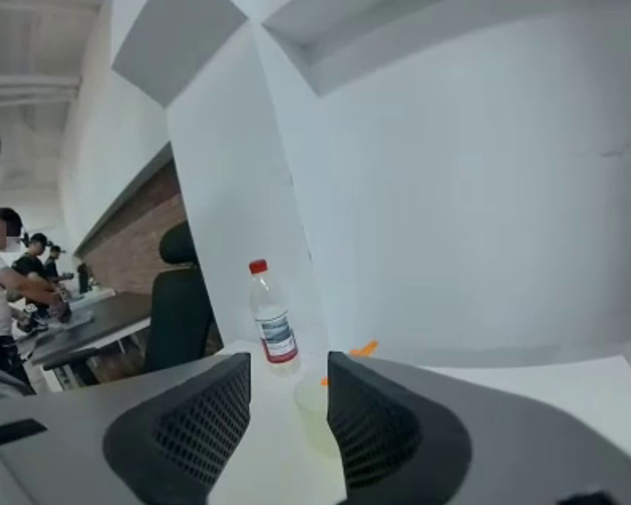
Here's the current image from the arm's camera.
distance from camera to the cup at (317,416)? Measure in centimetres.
23.1 centimetres

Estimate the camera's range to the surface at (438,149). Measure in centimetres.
41.8 centimetres

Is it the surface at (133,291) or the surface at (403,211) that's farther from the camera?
the surface at (133,291)

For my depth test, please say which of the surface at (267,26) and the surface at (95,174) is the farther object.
the surface at (95,174)

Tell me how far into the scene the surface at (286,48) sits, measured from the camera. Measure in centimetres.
41.6 centimetres

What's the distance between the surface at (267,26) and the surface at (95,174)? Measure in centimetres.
164.0 centimetres

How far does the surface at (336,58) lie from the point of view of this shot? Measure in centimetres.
44.8 centimetres

